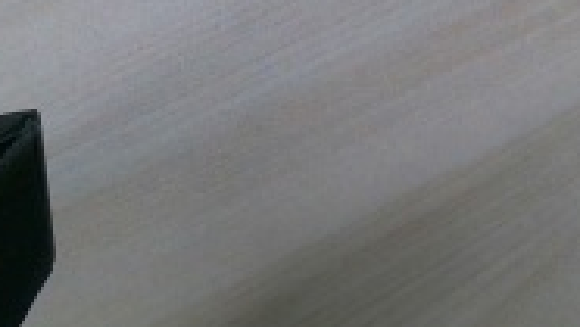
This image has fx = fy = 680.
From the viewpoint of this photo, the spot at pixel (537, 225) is 138mm away.
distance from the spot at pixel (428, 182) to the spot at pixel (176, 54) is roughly 61mm
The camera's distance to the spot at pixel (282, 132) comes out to 144mm.
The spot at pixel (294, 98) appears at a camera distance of 145mm.
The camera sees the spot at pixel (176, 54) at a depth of 148mm.
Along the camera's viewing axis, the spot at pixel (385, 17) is 147mm out.
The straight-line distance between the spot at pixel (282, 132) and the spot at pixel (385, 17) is 34mm.
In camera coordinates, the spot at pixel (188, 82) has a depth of 146mm.
